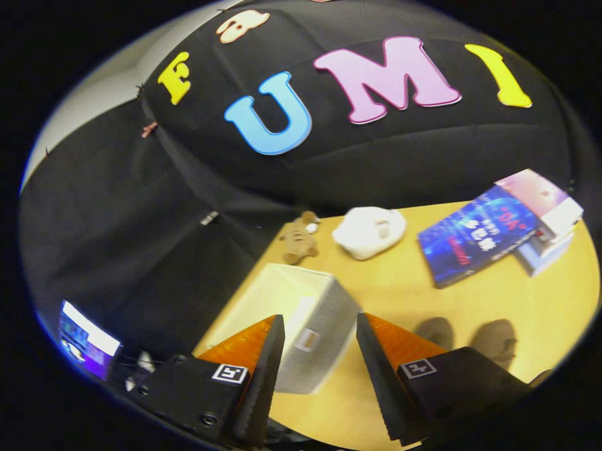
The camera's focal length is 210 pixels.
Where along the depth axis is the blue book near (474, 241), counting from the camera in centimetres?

around 31.3 cm

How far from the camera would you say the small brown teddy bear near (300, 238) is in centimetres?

around 70.0 cm

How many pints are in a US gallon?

There are 8 US pints in a US gallon.

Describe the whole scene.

A two-fingered gripper with orange inner surfaces and black-and-white markers reaches over a light wooden table. On the table are a white bin, a small brown plush toy, a white plush-like item, some books and a pair of brownish fuzzy items. Behind it hangs a black cloth decorated with colorful letters, and a lit screen is at the left.

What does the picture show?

A wide-angle view of a gripper over a light wooden table with a white bin, small plush toys and books, in front of a black cloth with colorful letters.

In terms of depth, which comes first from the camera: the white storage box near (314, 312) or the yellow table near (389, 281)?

the white storage box

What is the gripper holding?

Nothing that can be seen

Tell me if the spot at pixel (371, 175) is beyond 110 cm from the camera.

no

